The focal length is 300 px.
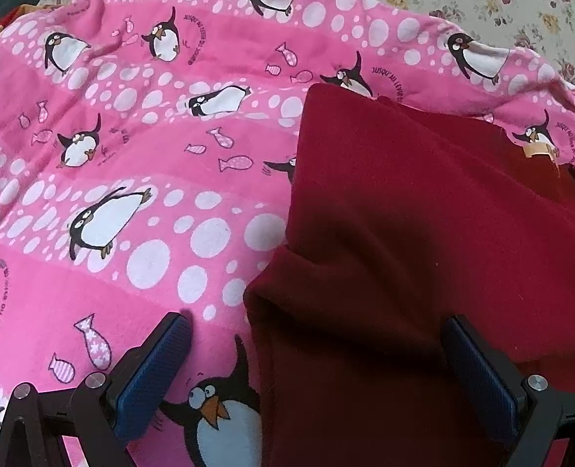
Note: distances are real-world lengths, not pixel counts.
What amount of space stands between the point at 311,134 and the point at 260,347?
0.358 ft

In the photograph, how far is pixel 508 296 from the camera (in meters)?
0.112

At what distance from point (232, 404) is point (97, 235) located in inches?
4.08

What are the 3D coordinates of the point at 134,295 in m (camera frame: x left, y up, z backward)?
(0.064, -0.025, -0.114)

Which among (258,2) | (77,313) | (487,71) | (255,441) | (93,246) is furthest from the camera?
(258,2)

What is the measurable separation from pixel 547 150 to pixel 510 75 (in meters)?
0.073

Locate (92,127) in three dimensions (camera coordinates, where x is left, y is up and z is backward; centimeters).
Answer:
(16.6, 8.8, -20.6)

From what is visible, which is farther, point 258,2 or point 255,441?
point 258,2

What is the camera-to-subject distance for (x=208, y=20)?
227mm

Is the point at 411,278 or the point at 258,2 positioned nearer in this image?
the point at 411,278

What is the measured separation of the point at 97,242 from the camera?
0.129 meters

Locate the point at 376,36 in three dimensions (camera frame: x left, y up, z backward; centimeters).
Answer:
(-6.8, 16.2, -20.3)

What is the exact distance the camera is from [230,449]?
0.080 meters

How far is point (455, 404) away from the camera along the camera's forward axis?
0.298ft

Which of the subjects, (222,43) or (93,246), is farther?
(222,43)

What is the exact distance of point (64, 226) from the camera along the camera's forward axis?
0.471 ft

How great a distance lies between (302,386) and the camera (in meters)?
0.092

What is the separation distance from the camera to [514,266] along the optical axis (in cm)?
12.1

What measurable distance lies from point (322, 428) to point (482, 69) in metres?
0.266

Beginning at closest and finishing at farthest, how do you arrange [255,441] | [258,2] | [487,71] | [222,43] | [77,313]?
[255,441] → [77,313] → [487,71] → [258,2] → [222,43]

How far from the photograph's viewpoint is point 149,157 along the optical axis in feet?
0.582

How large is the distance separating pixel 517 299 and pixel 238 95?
0.795ft

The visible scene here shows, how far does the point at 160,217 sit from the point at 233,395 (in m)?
0.090
